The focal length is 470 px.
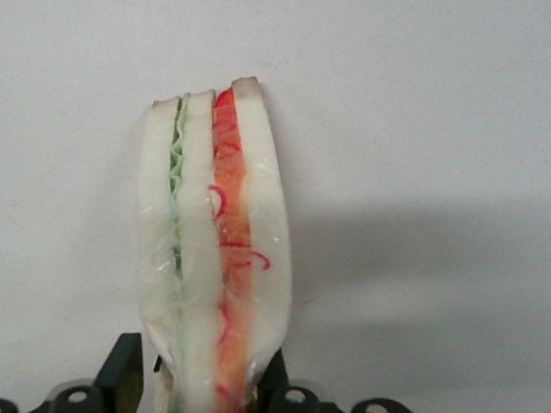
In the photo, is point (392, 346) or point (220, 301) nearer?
point (220, 301)

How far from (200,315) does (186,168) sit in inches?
1.85

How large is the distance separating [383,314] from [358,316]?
1.1 centimetres

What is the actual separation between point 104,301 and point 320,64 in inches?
5.67

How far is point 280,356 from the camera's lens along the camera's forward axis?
0.14 meters

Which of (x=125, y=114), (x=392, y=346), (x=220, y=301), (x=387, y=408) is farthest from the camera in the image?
(x=392, y=346)

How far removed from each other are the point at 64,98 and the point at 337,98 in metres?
0.12

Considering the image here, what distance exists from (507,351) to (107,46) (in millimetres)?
227

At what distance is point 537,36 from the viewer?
0.20m

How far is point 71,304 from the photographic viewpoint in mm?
209

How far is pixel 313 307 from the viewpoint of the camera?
8.48 inches

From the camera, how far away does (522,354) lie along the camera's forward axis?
0.22m

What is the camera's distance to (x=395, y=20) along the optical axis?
200mm

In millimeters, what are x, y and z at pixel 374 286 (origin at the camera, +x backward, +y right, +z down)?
(-216, 44, 36)

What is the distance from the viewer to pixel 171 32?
196 millimetres

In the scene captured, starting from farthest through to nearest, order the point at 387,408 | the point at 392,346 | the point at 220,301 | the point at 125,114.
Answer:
the point at 392,346 → the point at 125,114 → the point at 220,301 → the point at 387,408

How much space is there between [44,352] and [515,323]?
220 millimetres

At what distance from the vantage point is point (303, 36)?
199mm

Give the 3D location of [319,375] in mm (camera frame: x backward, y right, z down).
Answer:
(-220, 20, 79)

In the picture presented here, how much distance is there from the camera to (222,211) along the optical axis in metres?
0.14

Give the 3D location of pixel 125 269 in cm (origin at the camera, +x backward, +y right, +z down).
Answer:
(-20.8, -6.9, 2.9)

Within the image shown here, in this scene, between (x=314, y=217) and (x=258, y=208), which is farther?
(x=314, y=217)

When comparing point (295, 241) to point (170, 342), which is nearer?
point (170, 342)
